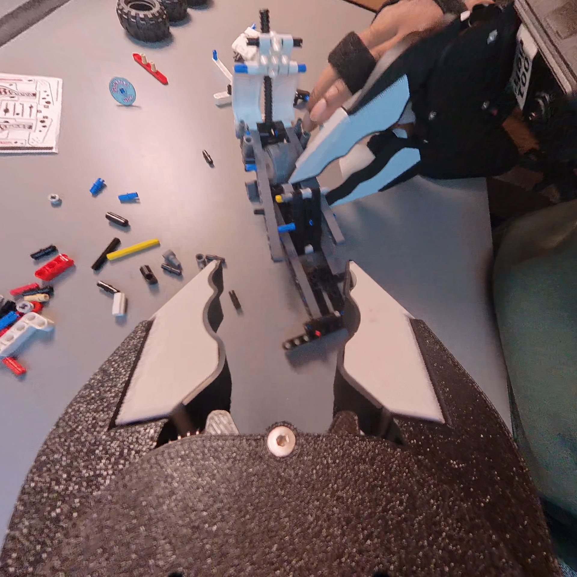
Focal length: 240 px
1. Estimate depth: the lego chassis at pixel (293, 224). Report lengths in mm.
The depth is 198 millimeters.
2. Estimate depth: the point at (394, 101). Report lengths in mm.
The depth is 164 millimeters.
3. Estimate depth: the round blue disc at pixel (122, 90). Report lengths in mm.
The depth is 252 millimeters.
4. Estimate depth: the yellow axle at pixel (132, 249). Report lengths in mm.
The depth is 199 millimeters.
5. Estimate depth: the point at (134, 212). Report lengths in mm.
The depth is 216 millimeters.
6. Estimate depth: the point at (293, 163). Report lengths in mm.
The depth is 201 millimeters.
